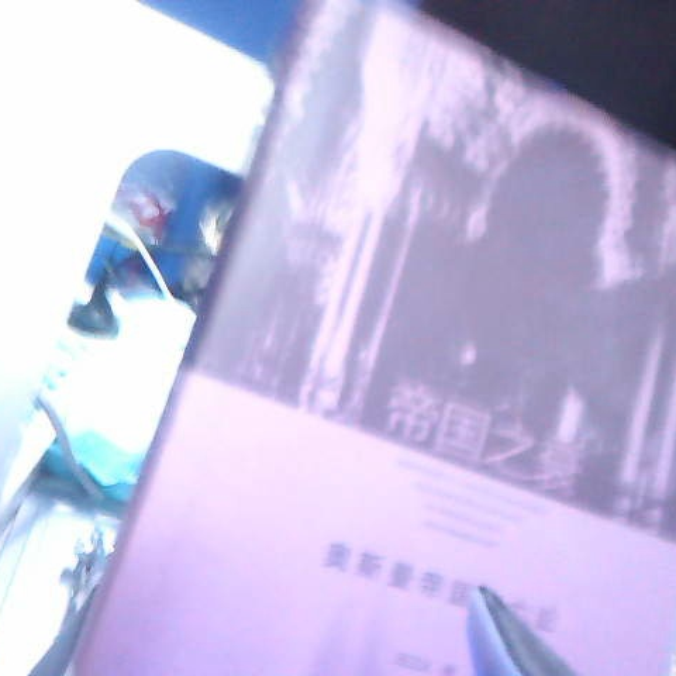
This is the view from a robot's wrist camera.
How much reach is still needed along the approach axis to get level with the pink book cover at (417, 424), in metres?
Roughly 0.060 m
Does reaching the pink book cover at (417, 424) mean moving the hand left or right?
Right
